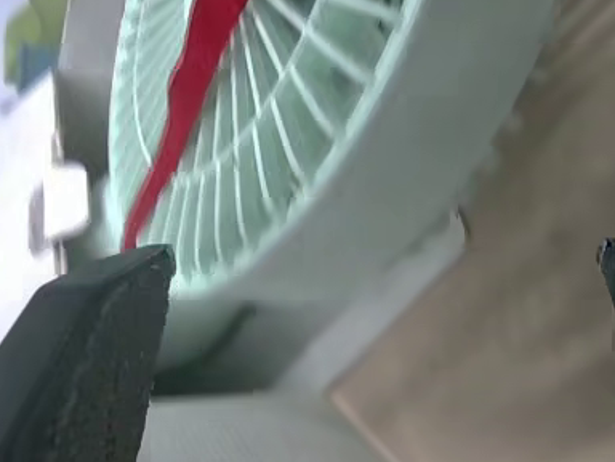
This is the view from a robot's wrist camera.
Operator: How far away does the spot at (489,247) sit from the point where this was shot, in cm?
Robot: 15.8
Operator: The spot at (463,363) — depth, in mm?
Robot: 161
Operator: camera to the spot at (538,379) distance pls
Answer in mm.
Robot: 140
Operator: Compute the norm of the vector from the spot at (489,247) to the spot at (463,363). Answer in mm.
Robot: 31
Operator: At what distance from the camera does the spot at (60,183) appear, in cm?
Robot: 19.6
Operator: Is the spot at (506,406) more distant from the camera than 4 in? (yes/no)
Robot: yes
